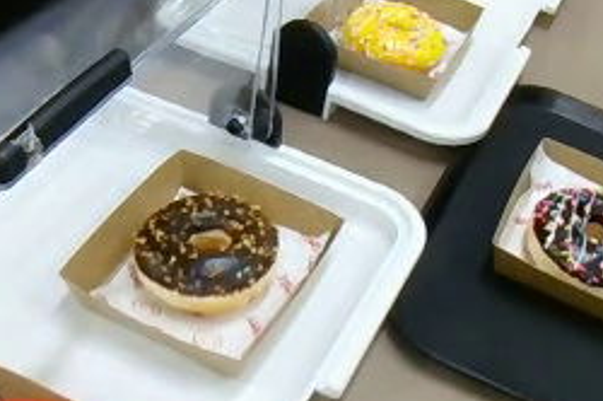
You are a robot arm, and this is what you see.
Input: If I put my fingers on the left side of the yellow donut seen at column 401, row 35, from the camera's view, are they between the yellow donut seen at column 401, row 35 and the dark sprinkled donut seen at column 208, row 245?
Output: yes
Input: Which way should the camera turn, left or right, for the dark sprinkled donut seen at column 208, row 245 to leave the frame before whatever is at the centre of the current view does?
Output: right
